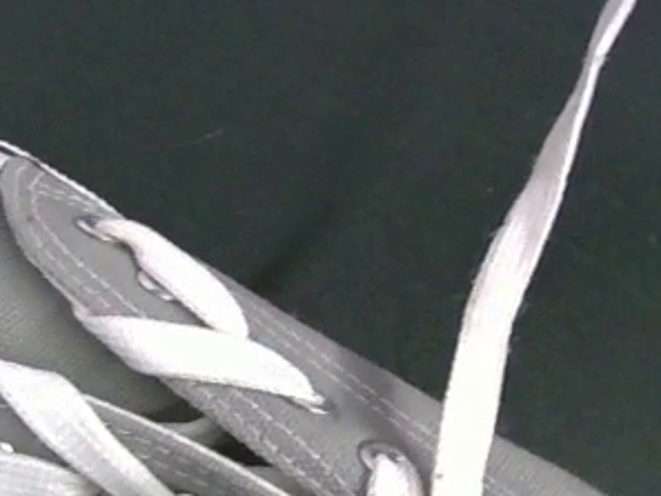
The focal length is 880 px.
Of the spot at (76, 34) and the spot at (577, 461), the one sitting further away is the spot at (76, 34).
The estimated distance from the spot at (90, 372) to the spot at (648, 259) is 174 mm.
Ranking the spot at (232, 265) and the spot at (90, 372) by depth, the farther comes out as the spot at (232, 265).
